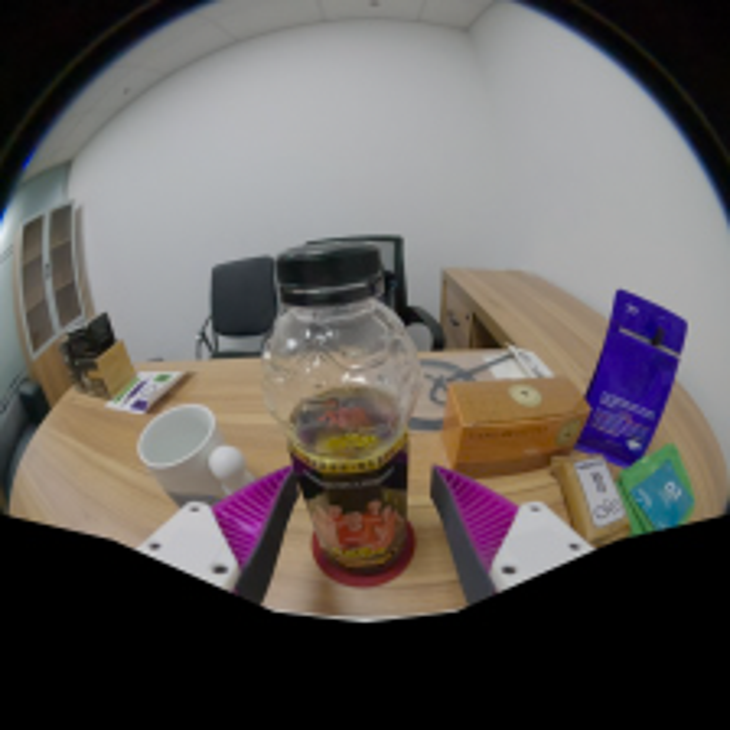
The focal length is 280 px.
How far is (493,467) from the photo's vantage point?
255 millimetres

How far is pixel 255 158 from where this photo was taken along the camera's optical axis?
3.773 ft

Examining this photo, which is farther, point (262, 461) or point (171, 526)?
point (262, 461)

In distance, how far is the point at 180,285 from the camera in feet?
4.839

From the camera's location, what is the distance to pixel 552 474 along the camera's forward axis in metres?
0.246

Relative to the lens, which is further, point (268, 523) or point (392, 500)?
point (392, 500)

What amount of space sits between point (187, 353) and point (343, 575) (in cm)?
196.7

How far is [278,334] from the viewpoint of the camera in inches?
4.40

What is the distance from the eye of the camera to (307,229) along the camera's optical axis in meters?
1.366

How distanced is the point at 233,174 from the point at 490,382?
1655mm

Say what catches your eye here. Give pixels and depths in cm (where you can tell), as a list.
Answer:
- tan box-like package [516,415]: 23.0 cm
- clear plastic bottle [347,418]
- pale wooden table [99,490]
- white mug [180,444]: 24.6 cm
- purple pouch [633,369]
- small teal packet [663,487]

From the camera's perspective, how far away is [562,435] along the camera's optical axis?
236 millimetres

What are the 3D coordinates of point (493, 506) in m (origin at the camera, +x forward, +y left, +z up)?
(0.099, -0.053, -0.059)

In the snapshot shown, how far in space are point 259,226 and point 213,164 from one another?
0.535 metres

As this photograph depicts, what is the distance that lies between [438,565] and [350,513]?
0.124m

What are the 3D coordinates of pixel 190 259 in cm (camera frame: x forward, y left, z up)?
(140.3, 107.2, 63.6)

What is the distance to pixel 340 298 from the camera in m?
0.097

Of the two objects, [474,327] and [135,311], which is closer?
[474,327]
